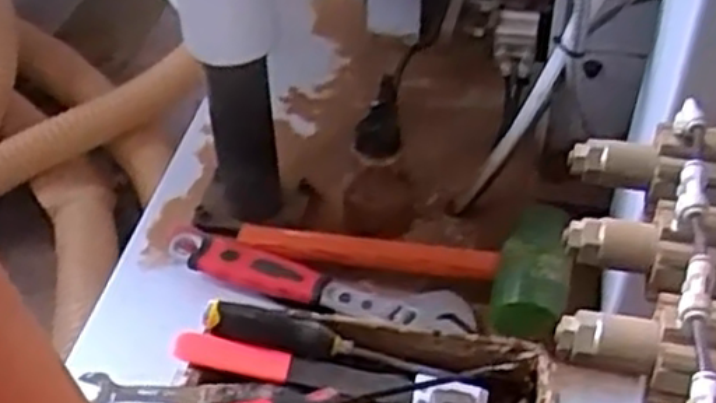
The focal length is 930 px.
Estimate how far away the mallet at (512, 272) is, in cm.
87.2
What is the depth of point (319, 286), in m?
0.856
